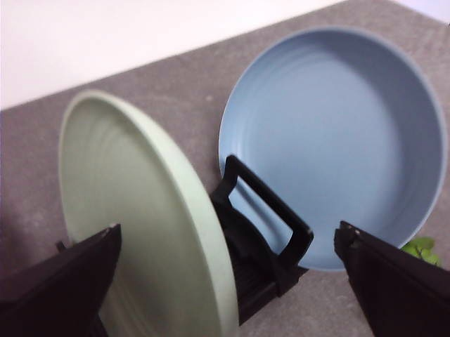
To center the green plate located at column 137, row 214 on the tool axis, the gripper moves 0.056 metres left and 0.021 metres down.
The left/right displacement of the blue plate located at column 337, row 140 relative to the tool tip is 0.090 metres right.
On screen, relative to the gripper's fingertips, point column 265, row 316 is lower.
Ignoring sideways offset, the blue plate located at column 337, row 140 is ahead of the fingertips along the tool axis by 0.158 metres.
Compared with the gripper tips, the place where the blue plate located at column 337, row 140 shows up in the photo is higher.
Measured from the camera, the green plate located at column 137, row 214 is 0.191 metres away.
